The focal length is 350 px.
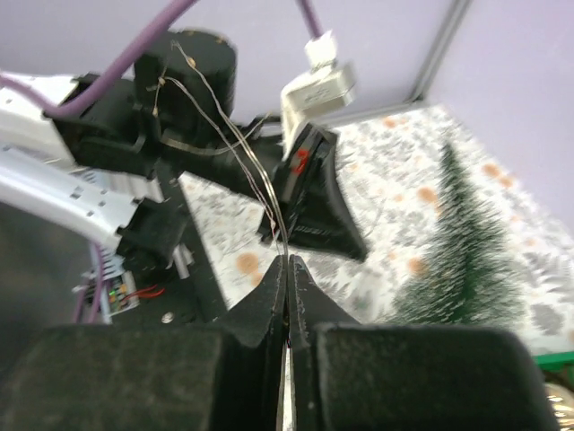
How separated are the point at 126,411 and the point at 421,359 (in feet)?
0.085

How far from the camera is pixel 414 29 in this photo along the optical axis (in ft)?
2.612

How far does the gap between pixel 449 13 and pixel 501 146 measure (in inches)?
12.92

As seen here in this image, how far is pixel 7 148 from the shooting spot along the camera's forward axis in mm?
386

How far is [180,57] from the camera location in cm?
23.7

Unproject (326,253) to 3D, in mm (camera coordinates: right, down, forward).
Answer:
(34, 32, 334)

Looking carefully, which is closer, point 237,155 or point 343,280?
point 237,155

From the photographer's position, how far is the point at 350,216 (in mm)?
316

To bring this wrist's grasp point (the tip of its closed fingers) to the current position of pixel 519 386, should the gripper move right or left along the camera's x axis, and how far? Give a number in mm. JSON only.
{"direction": "right", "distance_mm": 21}

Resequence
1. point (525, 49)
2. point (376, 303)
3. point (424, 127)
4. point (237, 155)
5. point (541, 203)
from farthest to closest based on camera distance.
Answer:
point (424, 127), point (541, 203), point (525, 49), point (376, 303), point (237, 155)

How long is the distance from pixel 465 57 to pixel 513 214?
0.389m

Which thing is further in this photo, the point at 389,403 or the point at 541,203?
the point at 541,203

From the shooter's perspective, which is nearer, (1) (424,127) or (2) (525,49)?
(2) (525,49)

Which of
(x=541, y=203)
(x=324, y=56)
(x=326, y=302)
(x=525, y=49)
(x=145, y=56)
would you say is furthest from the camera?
(x=541, y=203)

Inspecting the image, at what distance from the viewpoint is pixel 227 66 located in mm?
243

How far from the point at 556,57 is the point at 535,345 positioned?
0.530 metres

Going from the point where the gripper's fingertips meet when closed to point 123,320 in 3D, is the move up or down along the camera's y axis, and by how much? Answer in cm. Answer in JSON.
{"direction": "down", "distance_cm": 12.6}

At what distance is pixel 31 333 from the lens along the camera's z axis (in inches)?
18.84

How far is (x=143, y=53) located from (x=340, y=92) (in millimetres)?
135

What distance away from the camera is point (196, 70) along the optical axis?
235mm

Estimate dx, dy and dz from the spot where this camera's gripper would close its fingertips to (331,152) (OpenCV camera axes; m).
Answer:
(0.034, -0.072, 0.129)

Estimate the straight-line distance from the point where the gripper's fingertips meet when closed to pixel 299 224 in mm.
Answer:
163

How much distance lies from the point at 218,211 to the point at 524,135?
67.0cm

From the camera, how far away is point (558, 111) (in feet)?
2.235

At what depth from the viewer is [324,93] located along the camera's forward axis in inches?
9.24

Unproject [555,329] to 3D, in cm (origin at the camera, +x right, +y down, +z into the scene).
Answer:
(45.2, 18.8, 59.2)

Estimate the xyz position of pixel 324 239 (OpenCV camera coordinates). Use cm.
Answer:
(3.1, 1.8, 32.0)
